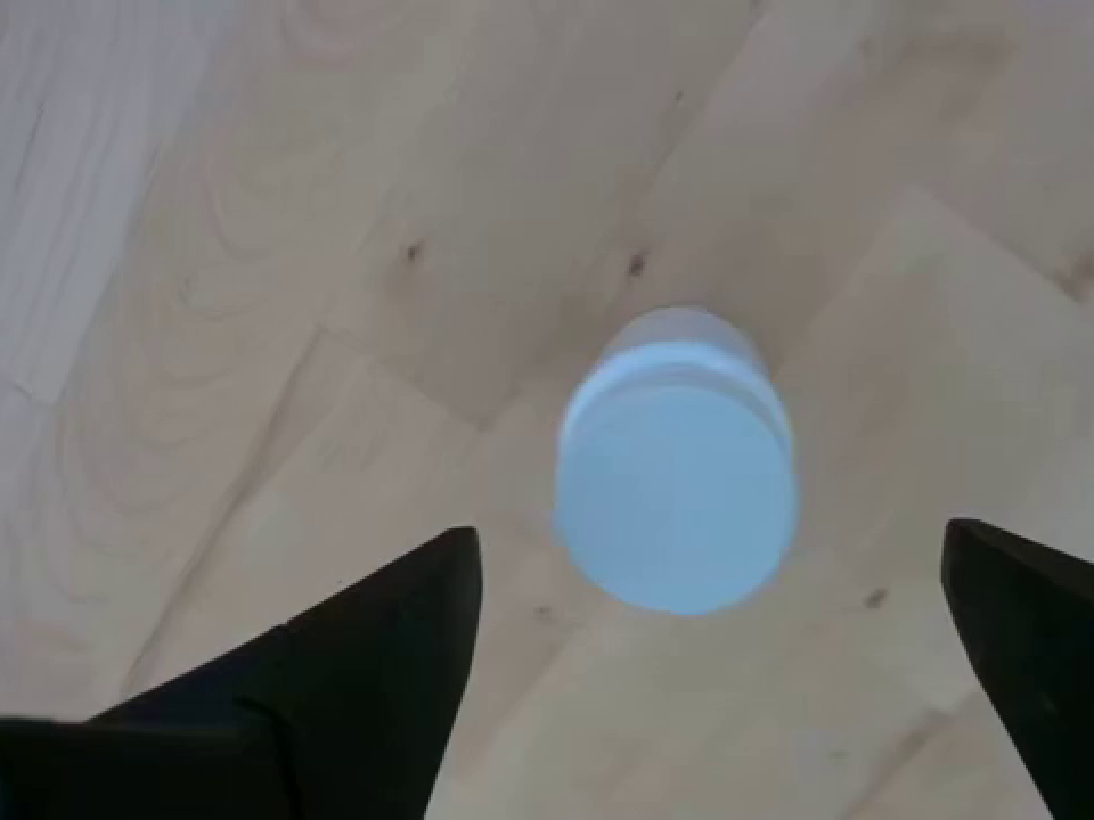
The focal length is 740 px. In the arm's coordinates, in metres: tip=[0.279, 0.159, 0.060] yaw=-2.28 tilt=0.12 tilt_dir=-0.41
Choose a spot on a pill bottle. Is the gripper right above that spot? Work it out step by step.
Pill bottle: pixel (675, 465)
Going straight down, the gripper lands at: (708, 546)
Gap right in the picture ≈ -0.005 m
Gap up in the picture ≈ 0.013 m
Picture right, in the arm's axes = (cos(yaw), sin(yaw)) = (cos(-2.28), sin(-2.28)) = (-0.651, -0.759)
Picture up, in the arm's axes = (-sin(yaw), cos(yaw)) = (0.759, -0.651)
Move = gap right * picture right + gap up * picture up = -0.005 * (-0.651, -0.759) + 0.013 * (0.759, -0.651) = (0.013, -0.005) m
New position = tip + move = (0.279, 0.159) + (0.013, -0.005) = (0.292, 0.154) m
Length of the move = sqrt(0.013^2 + (-0.005)^2) = 0.014 m
Lined up (within 0.02 m)? 0.014 < 0.02, so yes
